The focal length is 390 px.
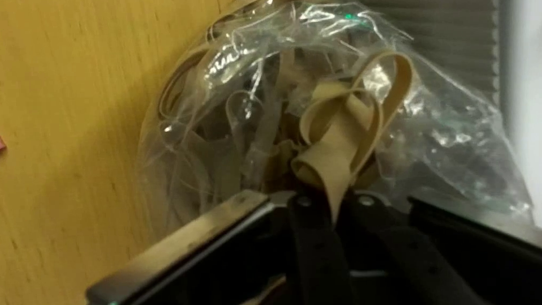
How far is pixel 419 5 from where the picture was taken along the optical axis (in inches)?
7.62

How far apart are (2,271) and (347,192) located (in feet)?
1.101

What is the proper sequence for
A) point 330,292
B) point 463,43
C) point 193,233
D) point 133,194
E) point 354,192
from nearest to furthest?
1. point 330,292
2. point 193,233
3. point 354,192
4. point 463,43
5. point 133,194

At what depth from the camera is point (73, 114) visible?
293 mm

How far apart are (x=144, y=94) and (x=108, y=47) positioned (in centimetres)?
4.2

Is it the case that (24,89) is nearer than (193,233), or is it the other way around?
(193,233)

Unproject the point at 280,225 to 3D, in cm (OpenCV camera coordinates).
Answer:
(0.3, 2.3, 12.3)

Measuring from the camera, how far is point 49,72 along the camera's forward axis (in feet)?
0.920

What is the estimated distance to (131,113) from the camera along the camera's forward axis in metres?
0.298

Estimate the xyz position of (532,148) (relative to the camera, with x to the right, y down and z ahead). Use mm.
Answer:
(103, -2, 162)

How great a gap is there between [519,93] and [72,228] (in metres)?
0.324

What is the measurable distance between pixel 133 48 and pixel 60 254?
0.625 feet

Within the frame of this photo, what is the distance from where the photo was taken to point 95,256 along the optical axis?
0.336 m

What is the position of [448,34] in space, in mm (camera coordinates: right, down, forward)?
(77, -52, 175)

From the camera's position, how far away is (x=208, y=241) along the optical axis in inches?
4.15

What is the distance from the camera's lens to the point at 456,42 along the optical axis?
0.562 feet

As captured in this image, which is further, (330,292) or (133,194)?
(133,194)

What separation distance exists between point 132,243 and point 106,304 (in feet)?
0.892

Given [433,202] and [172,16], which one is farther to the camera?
[172,16]

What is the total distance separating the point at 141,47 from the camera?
0.927 feet

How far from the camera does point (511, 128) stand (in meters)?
0.159

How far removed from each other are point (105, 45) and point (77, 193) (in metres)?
0.123

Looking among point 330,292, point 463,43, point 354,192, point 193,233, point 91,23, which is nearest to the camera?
point 330,292
